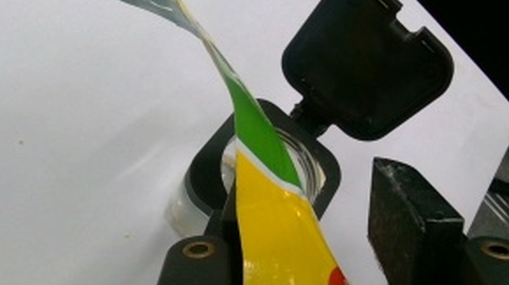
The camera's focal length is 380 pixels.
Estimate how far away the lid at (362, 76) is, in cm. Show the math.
Actual size ≈ 7.1 cm
Endpoints: (307, 21), (405, 119)
Apparent size = √((405 − 307)² + (119 − 21)²) = 139 px
Depth = focal length × actual size / apparent size = 380 × 7.1 / 139 = 19.4 cm
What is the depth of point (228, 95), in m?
0.306
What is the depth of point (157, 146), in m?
0.270
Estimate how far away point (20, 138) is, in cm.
23.5
